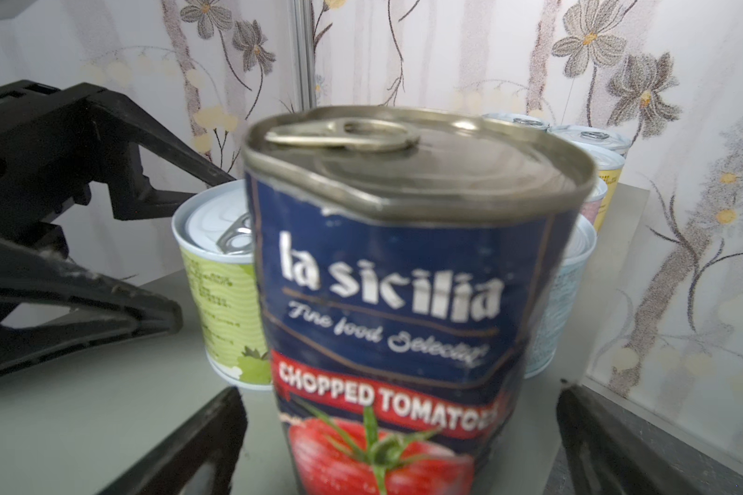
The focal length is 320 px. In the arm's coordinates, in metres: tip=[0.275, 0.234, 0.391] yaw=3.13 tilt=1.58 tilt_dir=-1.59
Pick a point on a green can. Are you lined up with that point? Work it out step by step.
Green can: pixel (209, 223)
Spot straight below the gripper: (391, 478)
Error right in the image ≈ -0.077 m
Error up in the image ≈ 0.053 m
Image right, in the arm's axes = (cos(yaw), sin(yaw)) = (cos(3.13), sin(3.13)) = (-1.000, 0.012)
Image up, in the arm's axes = (-sin(yaw), cos(yaw)) = (-0.012, -1.000)
Move = error right × image right + error up × image up = -0.077 × (-1.000, 0.012) + 0.053 × (-0.012, -1.000) = (0.076, -0.054) m
Target = tip + move = (0.275, 0.234) + (0.076, -0.054) = (0.351, 0.180) m
Length of the move = √(0.076² + (-0.054)²) = 0.093 m
Lined up (within 0.02 m)? 0.093 ≥ 0.02, so no
